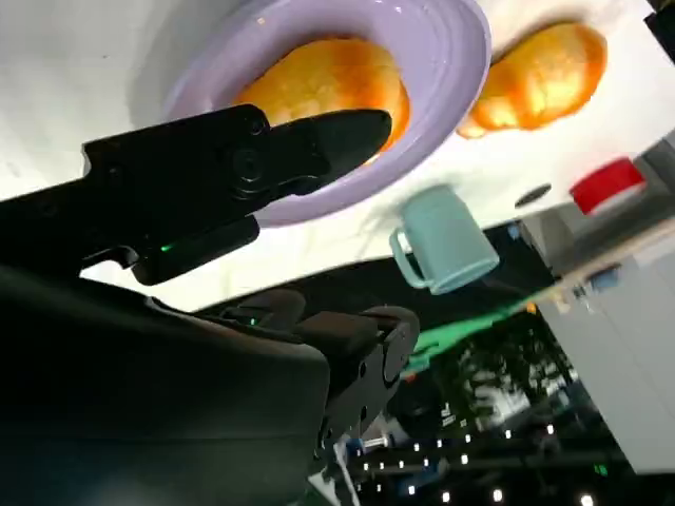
Input: How far from the camera would you say the plate is?
Output: 0.254 m
Input: Tell me the width of the mug in the real world.
Output: 0.094 m
Input: I'd like to know the distance between the plate at (444, 74) and the mug at (444, 244).
Output: 0.189 m
